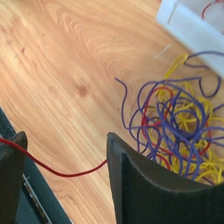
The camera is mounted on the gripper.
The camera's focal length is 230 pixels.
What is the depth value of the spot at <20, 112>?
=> about 32.6 cm
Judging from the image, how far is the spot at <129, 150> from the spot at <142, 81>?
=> about 16.8 cm
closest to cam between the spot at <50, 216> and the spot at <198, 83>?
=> the spot at <198, 83>
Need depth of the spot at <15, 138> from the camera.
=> about 12.2 cm
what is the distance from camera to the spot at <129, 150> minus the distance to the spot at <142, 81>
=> about -15.7 cm
